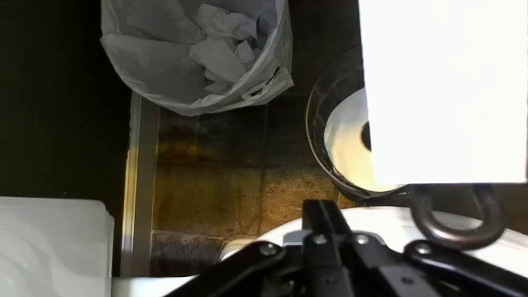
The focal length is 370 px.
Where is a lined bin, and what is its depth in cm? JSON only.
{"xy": [156, 64], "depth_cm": 61.6}
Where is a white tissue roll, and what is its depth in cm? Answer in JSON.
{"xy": [445, 89], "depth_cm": 13.3}
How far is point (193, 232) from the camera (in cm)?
79.3
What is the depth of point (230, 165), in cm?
78.1
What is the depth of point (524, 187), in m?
0.647
